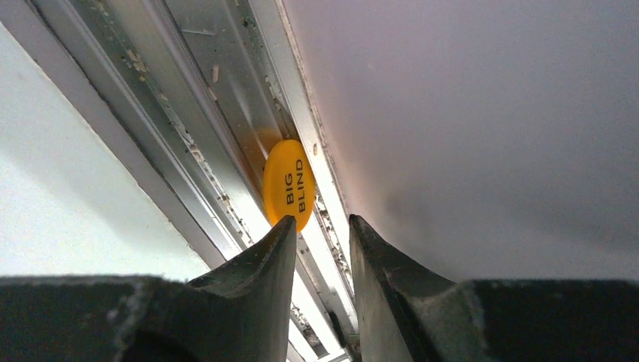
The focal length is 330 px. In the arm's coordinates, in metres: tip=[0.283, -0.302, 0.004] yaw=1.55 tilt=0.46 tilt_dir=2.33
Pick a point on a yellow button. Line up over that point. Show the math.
Yellow button: at (289, 180)
Spot straight below the gripper: (305, 190)
Gap right in the image ≈ -0.008 m
Gap up in the image ≈ 0.010 m
Image right, in the arm's axes = (cos(yaw), sin(yaw)) = (cos(1.55), sin(1.55)) = (0.021, 1.000)
Image up, in the arm's axes = (-sin(yaw), cos(yaw)) = (-1.000, 0.021)
Move = gap right · image right + gap up · image up = -0.008 · (0.021, 1.000) + 0.010 · (-1.000, 0.021) = (-0.010, -0.008) m
Target = tip + move = (0.283, -0.302) + (-0.010, -0.008) = (0.273, -0.310) m
Length of the move = √((-0.010)² + (-0.008)²) = 0.013 m
Lined up before the move (within 0.02 m)? 0.013 < 0.02, so yes
